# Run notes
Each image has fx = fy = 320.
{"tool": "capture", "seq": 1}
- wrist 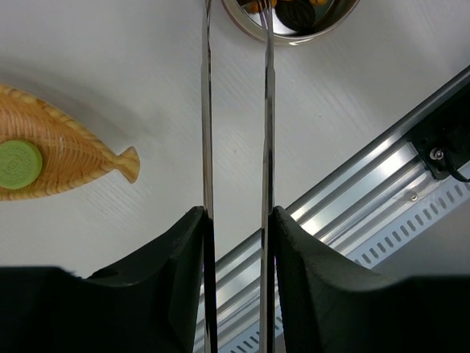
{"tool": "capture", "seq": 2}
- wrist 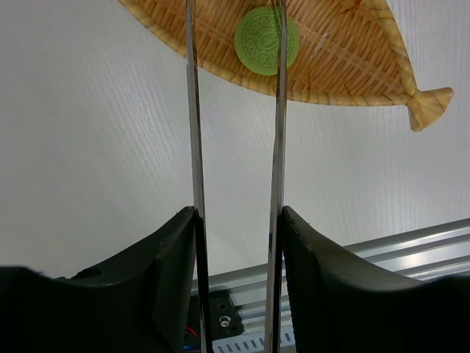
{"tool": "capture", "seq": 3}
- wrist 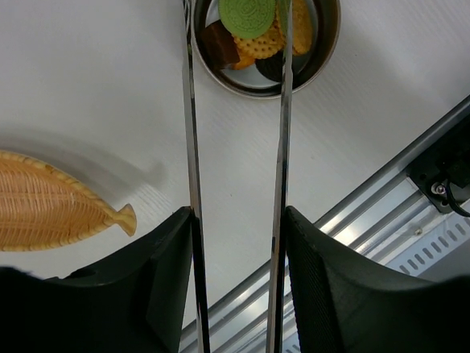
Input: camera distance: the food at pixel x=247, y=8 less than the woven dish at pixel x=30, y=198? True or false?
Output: True.
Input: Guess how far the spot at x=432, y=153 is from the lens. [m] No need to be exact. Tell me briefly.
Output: Depth: 0.31 m.
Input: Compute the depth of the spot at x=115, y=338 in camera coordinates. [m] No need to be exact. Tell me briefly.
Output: Approximately 0.06 m.
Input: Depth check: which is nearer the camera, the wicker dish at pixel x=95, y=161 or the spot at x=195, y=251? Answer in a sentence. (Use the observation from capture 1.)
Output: That would be the spot at x=195, y=251.
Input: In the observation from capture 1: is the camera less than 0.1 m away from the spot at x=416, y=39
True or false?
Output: False.
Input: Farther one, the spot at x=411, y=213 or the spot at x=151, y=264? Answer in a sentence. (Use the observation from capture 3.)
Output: The spot at x=411, y=213 is more distant.
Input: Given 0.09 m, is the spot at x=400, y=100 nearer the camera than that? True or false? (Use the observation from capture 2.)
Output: False.
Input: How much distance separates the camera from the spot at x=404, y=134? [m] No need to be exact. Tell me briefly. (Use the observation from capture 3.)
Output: 0.31 m, roughly.
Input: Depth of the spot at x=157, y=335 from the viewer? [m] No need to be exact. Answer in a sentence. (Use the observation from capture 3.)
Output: It's about 0.09 m away.
